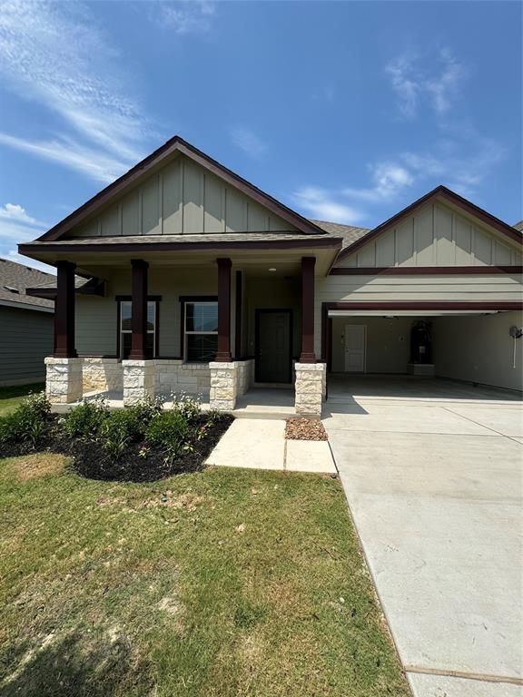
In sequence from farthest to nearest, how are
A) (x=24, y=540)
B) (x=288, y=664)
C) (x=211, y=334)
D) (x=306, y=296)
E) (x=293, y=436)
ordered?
(x=211, y=334), (x=306, y=296), (x=293, y=436), (x=24, y=540), (x=288, y=664)

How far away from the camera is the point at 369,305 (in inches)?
352

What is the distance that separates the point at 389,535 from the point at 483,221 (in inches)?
353

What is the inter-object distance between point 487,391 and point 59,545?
39.0 ft

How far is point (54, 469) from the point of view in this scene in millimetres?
4160

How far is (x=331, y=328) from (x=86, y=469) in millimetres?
12976

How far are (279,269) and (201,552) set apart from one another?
7.22 m

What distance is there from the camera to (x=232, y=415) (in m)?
6.56

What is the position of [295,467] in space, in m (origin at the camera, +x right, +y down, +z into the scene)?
(0.44, 1.53, 4.16)

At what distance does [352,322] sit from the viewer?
15.5 metres

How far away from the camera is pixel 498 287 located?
28.8 ft

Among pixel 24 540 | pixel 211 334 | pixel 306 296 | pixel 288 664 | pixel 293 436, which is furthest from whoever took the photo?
pixel 211 334

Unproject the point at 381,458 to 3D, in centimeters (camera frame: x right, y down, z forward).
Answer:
(166, 152, 448)

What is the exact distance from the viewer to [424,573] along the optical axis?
238 cm

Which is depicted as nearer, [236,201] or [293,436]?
[293,436]

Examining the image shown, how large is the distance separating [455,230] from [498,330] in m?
4.01

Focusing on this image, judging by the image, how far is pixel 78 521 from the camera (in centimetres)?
302

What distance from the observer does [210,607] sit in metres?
2.05

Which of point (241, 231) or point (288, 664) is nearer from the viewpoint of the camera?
point (288, 664)

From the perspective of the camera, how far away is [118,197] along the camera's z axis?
24.8ft

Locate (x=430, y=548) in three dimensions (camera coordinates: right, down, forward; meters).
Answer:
(1.38, 1.63, 2.65)

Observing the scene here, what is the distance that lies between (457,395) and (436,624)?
9140mm

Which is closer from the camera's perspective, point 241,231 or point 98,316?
point 241,231
